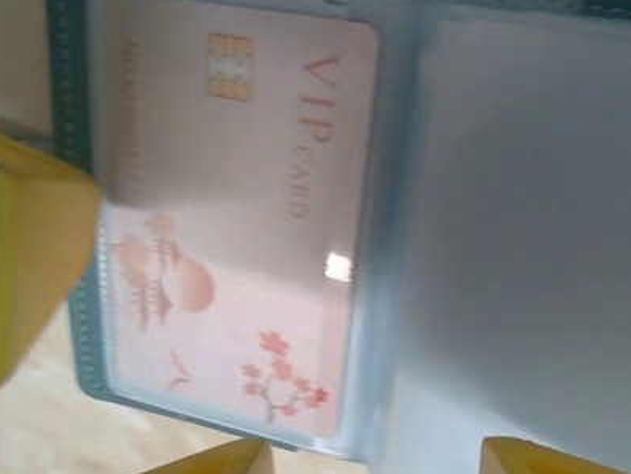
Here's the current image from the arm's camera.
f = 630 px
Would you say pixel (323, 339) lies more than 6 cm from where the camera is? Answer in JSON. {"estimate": true}
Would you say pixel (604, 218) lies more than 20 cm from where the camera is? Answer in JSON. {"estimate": false}
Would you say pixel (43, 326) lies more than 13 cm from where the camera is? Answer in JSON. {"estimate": false}
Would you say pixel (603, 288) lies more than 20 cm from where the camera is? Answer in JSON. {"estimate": false}
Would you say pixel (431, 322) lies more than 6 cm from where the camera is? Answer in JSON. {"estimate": true}
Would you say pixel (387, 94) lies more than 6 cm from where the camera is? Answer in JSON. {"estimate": true}
